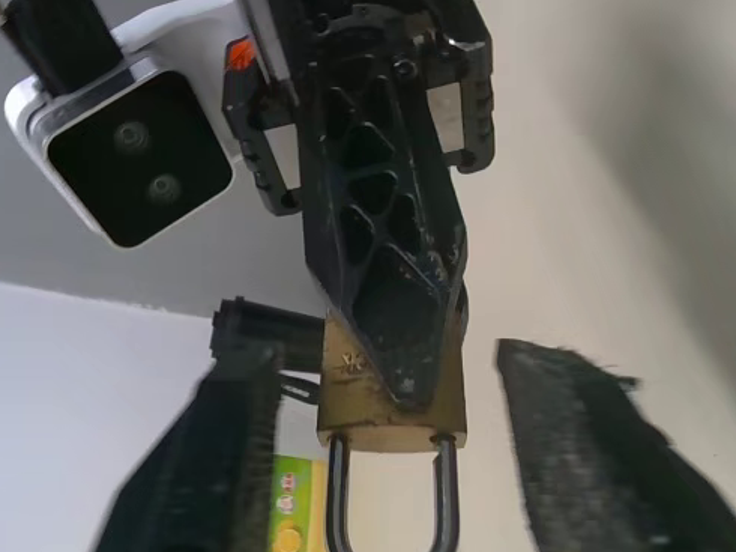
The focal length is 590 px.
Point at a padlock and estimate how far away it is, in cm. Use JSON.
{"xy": [359, 417], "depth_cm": 10.1}
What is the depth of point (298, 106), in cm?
13.3
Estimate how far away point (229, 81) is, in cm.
15.0
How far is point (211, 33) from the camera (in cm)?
16.9
